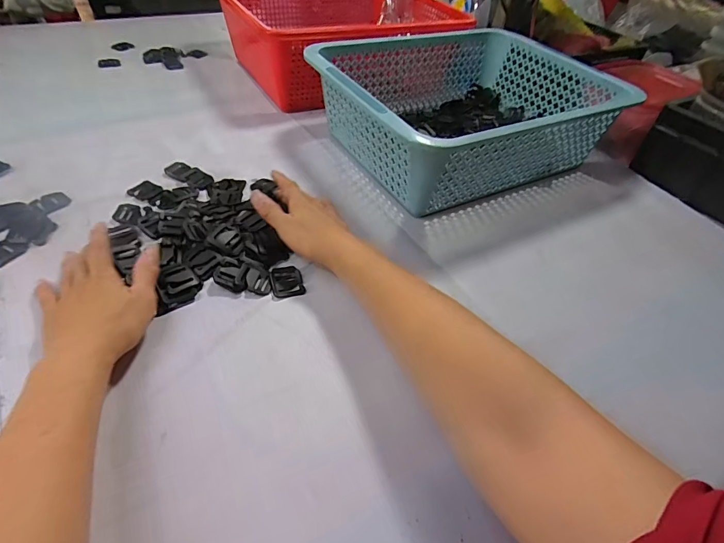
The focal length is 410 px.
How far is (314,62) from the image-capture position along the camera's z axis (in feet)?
1.694

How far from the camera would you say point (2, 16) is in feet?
2.859

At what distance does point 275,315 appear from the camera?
0.379 m

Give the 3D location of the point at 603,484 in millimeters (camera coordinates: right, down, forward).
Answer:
(106, 93, 180)

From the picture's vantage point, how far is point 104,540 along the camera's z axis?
24.3 centimetres

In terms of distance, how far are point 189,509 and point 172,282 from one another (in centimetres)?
19.6

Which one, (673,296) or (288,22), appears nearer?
(673,296)

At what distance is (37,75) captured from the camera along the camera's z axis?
66.4 centimetres

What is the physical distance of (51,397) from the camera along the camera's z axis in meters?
0.237

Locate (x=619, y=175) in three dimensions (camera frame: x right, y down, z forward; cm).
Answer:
(37.6, -14.1, 60.2)

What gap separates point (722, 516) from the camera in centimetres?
14.9

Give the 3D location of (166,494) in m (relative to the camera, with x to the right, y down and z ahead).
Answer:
(-0.128, 0.146, 0.270)

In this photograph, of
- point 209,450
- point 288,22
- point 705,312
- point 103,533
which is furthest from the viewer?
point 288,22

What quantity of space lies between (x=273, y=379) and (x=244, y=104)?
19.57 inches

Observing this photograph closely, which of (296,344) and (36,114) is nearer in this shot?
(296,344)

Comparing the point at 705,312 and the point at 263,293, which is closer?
the point at 263,293

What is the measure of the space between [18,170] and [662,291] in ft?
2.562

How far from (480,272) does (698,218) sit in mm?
343

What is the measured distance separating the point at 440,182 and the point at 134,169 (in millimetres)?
376

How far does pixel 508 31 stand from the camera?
67.7cm

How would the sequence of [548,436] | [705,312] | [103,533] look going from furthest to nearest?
[705,312], [103,533], [548,436]

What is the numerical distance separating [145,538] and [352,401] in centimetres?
15.7

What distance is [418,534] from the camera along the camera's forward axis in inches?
10.49
